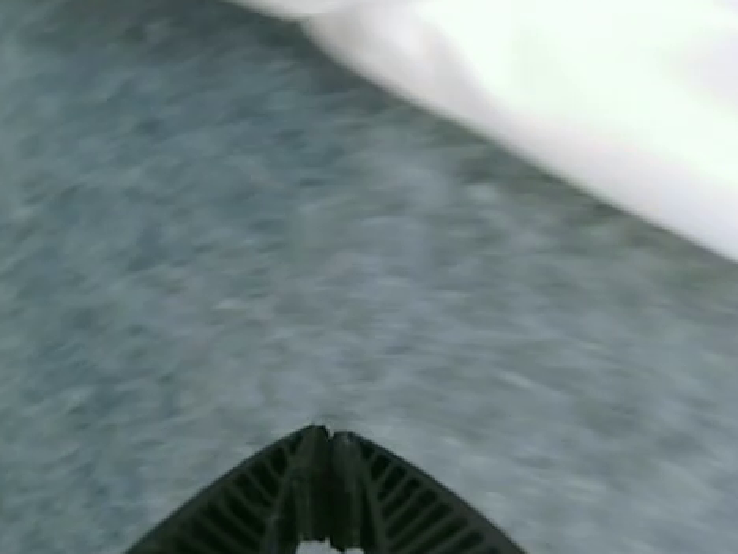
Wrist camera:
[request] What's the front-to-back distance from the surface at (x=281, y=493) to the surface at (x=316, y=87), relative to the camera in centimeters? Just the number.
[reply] 7.8
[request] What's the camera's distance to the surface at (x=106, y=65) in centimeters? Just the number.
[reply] 18.9
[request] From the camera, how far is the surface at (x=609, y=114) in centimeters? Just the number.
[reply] 17.9
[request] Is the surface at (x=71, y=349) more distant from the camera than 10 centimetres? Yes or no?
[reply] Yes
